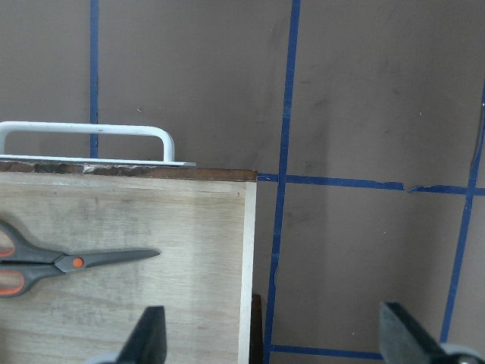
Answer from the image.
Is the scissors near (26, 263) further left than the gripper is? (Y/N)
Y.

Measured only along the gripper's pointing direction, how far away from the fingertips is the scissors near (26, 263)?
0.177 metres.

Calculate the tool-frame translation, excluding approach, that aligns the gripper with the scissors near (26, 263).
0.227 metres left and 0.039 metres down.

